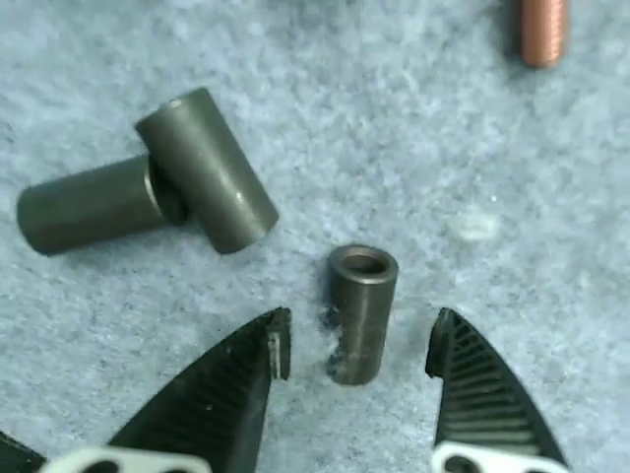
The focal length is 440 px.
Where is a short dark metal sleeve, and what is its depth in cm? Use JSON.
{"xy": [364, 286], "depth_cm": 10.4}
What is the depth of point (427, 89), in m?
0.101
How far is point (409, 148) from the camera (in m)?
0.107
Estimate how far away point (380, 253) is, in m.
0.113
